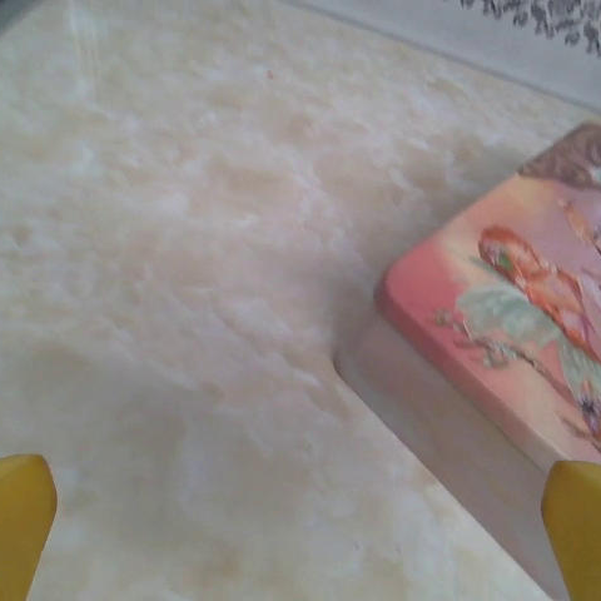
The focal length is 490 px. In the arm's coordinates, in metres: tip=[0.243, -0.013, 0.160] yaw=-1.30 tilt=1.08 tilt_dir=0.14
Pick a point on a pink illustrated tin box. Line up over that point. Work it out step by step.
Pink illustrated tin box: at (532, 338)
Spot straight below the gripper: (213, 575)
Error right in the picture ~ 0.122 m
Error up in the picture ~ 0.088 m
Picture right, in the arm's axes = (cos(yaw), sin(yaw)) = (cos(-1.30), sin(-1.30)) = (0.267, -0.964)
Picture up, in the arm's axes = (-sin(yaw), cos(yaw)) = (0.964, 0.267)
Move = error right * picture right + error up * picture up = 0.122 * (0.267, -0.964) + 0.088 * (0.964, 0.267) = (0.117, -0.094) m
New position = tip + move = (0.243, -0.013) + (0.117, -0.094) = (0.360, -0.107) m
Length of the move = sqrt(0.117**2 + (-0.094)**2) = 0.150 m
Already lined up (within 0.02 m)? 0.150 >= 0.02, so no
